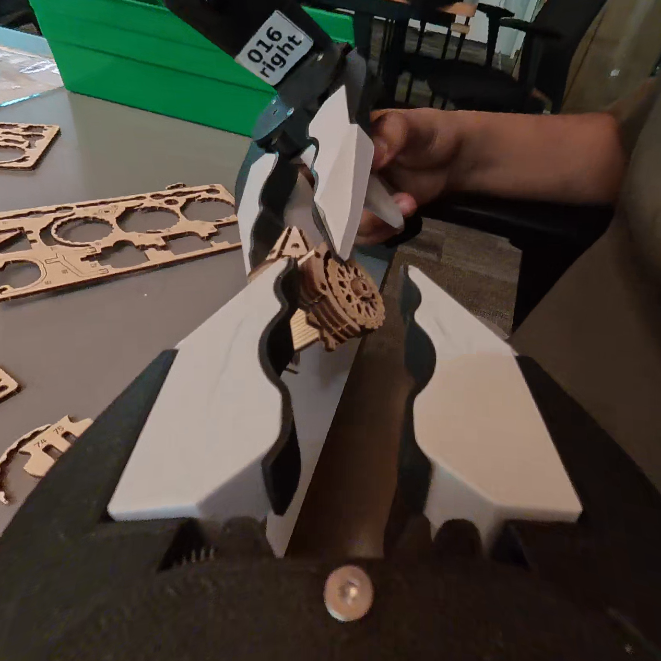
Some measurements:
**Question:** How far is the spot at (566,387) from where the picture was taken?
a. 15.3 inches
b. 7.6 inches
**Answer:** b

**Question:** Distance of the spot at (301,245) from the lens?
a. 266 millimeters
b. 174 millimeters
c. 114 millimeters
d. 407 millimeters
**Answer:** b

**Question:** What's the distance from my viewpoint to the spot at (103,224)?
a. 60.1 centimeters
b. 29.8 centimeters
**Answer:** b

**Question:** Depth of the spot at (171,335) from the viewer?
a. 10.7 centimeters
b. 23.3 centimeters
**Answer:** b

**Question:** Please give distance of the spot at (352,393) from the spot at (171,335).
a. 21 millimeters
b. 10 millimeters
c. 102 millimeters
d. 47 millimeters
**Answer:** c

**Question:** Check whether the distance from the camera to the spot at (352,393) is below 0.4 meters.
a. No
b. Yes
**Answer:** b

